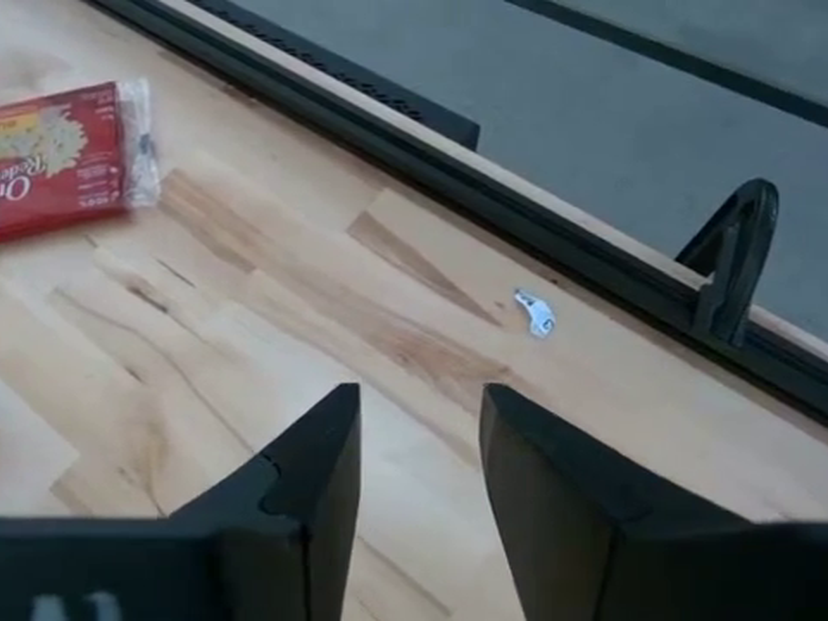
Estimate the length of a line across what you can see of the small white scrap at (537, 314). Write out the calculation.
True span ≈ 2.5 cm
Endpoints: (528, 293), (547, 336)
Span in pixels = √((547 - 528)² + (336 - 293)²) = 47 px
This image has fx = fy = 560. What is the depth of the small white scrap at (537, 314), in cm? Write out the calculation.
Depth = focal length · true span / span in pixels = 560 · 2.5 / 47 = 29.8 cm
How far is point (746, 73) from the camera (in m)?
1.433
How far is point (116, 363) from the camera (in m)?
0.296
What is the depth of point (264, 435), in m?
0.279
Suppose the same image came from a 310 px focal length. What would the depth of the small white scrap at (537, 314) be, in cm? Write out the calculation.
Depth = focal length · true span / span in pixels = 310 · 2.5 / 47 = 16.5 cm
